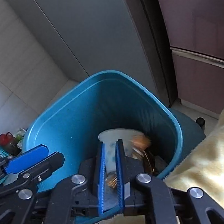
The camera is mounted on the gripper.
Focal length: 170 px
real distance the spot at x=174, y=55 to the blurred brown scrap at x=140, y=141 = 42.9 centimetres.
closest to lens, the blurred brown scrap at x=140, y=141 or the spot at x=187, y=199 = The spot at x=187, y=199.
the spot at x=214, y=6 farther than the spot at x=128, y=98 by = 5.8 centimetres.
